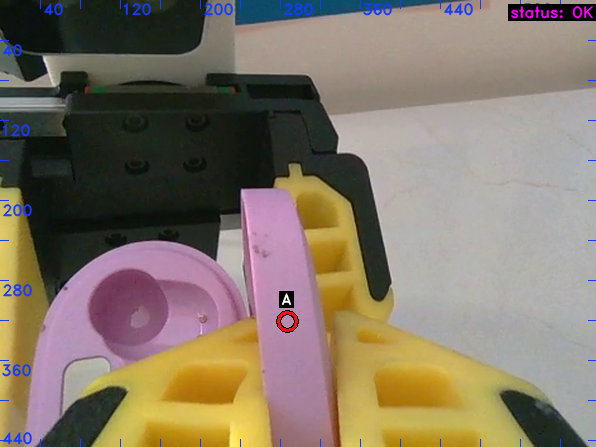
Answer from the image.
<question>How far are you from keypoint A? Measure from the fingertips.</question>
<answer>3.2 centimeters</answer>
